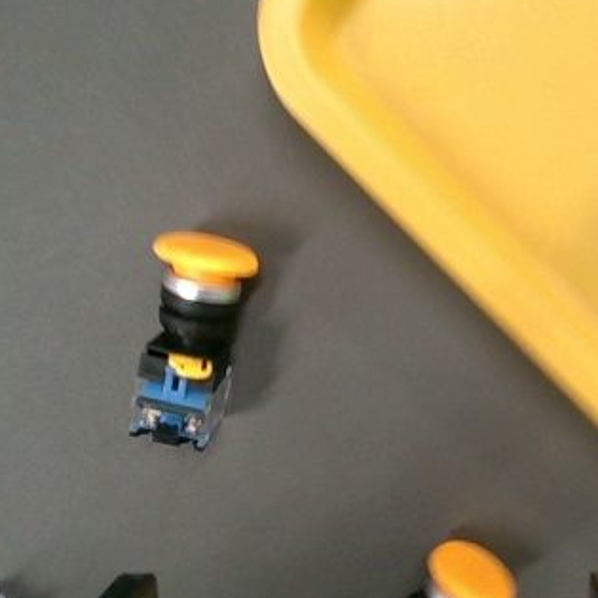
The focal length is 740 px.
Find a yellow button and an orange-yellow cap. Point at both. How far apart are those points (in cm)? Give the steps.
Yellow button: at (467, 574), depth ≈ 31.3 cm
Orange-yellow cap: at (198, 257), depth ≈ 26.6 cm
Offset across the image ≈ 16.5 cm
Depth offset = 31.3 − 26.6 = 4.7 cm
Straight-line distance = √(offset across the image² + depth offset²) = √(16.5² + 4.7²) = 17.2 cm
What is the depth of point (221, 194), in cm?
29.3
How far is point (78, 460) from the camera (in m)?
0.320
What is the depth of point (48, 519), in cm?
32.7
